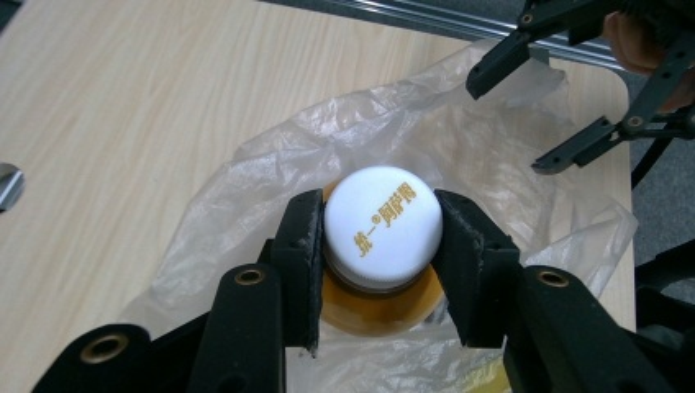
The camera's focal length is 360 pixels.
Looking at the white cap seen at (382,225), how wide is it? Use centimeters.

3.1 centimeters

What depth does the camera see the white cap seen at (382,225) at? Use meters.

0.092 meters

